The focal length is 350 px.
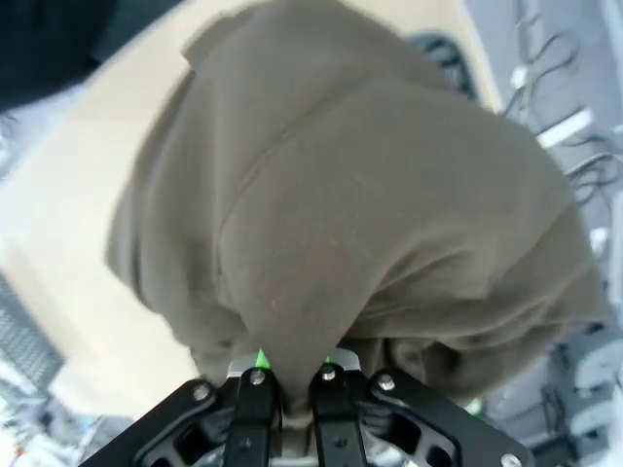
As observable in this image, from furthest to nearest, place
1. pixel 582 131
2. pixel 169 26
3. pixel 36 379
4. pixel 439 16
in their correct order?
pixel 582 131, pixel 36 379, pixel 169 26, pixel 439 16

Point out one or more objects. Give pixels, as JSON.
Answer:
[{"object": "brown fleece", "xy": [360, 195]}]

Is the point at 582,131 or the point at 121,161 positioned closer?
the point at 121,161

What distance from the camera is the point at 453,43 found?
186mm

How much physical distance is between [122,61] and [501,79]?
1201 millimetres

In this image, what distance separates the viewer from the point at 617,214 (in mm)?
1163

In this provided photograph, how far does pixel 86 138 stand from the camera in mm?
386

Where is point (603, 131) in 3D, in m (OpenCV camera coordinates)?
(1.174, -0.440, 1.023)

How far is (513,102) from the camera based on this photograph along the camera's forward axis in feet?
3.509

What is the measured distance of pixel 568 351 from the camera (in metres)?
1.208

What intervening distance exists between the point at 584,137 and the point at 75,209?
62.92 inches

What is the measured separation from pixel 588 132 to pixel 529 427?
1.947 meters

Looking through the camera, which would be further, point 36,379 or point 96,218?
point 36,379

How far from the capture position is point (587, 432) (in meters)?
1.343

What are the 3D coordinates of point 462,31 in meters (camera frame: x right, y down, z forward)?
(0.143, -0.197, 0.270)

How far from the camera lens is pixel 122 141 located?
1.255 ft

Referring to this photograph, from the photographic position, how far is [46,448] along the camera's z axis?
1.696 metres

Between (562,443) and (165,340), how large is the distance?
2.507 meters
